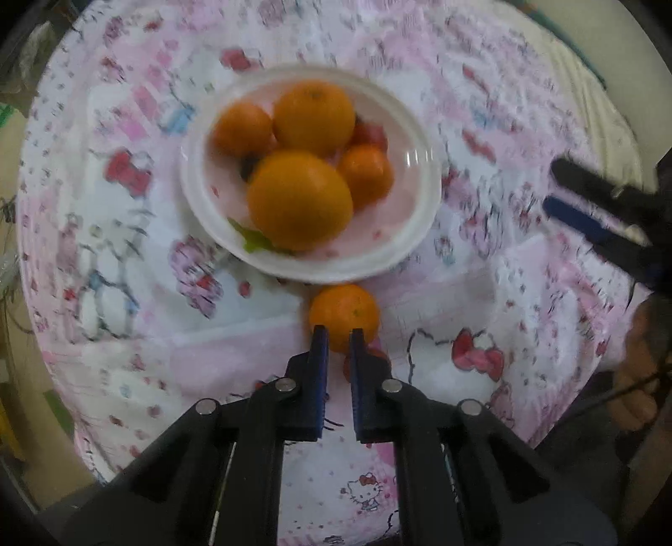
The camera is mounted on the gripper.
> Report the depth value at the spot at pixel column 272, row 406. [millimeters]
68 mm.
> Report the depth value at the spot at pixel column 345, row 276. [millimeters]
155 mm.
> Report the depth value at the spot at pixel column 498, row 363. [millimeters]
179 mm.
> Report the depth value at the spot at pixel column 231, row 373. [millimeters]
143 mm.
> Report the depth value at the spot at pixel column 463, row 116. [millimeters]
233 mm.
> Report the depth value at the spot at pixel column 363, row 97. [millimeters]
200 mm.
